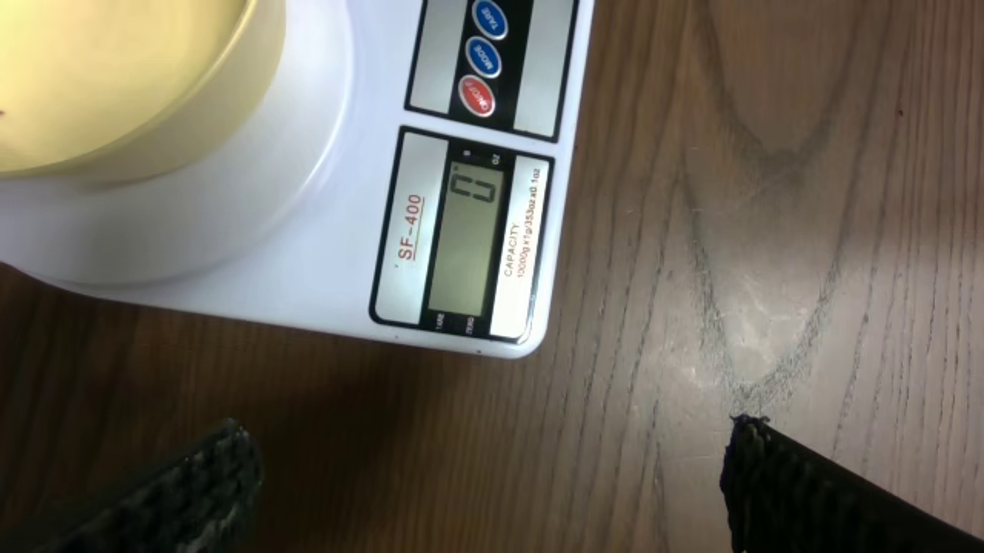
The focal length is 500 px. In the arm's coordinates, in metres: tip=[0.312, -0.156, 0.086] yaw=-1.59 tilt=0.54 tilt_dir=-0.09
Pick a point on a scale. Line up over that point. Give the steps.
Scale: pixel (360, 225)
Spot straight below the gripper: (481, 388)
Error right in the picture: about -0.041 m
Error up in the picture: about 0.057 m
Picture right, in the arm's axes = (cos(yaw), sin(yaw)) = (cos(-1.59), sin(-1.59)) = (-0.019, -1.000)
Picture up, in the arm's axes = (-sin(yaw), cos(yaw)) = (1.000, -0.019)
Move = error right * picture right + error up * picture up = -0.041 * (-0.019, -1.000) + 0.057 * (1.000, -0.019) = (0.058, 0.040) m
New position = tip + move = (0.312, -0.156) + (0.058, 0.040) = (0.370, -0.116) m
Distance to move = sqrt(0.058^2 + 0.040^2) = 0.070 m
Already lined up (within 0.02 m)? 0.070 >= 0.02, so no
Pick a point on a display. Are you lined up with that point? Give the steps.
Display: pixel (472, 198)
Spot straight below the gripper: (481, 388)
Error right in the picture: about -0.004 m
Error up in the picture: about 0.068 m
Picture right, in the arm's axes = (cos(yaw), sin(yaw)) = (cos(-1.59), sin(-1.59)) = (-0.019, -1.000)
Picture up, in the arm's axes = (-sin(yaw), cos(yaw)) = (1.000, -0.019)
Move = error right * picture right + error up * picture up = -0.004 * (-0.019, -1.000) + 0.068 * (1.000, -0.019) = (0.068, 0.003) m
New position = tip + move = (0.312, -0.156) + (0.068, 0.003) = (0.380, -0.153) m
Distance to move = sqrt(0.068^2 + 0.003^2) = 0.068 m
Lined up (within 0.02 m)? 0.068 >= 0.02, so no
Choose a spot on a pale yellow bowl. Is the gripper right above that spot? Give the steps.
Pale yellow bowl: pixel (108, 120)
Spot straight below the gripper: (481, 388)
Error right in the picture: about -0.115 m
Error up in the picture: about 0.085 m
Picture right, in the arm's axes = (cos(yaw), sin(yaw)) = (cos(-1.59), sin(-1.59)) = (-0.019, -1.000)
Picture up, in the arm's axes = (-sin(yaw), cos(yaw)) = (1.000, -0.019)
Move = error right * picture right + error up * picture up = -0.115 * (-0.019, -1.000) + 0.085 * (1.000, -0.019) = (0.087, 0.113) m
New position = tip + move = (0.312, -0.156) + (0.087, 0.113) = (0.399, -0.043) m
Distance to move = sqrt(0.087^2 + 0.113^2) = 0.143 m
Lined up (within 0.02 m)? 0.143 >= 0.02, so no
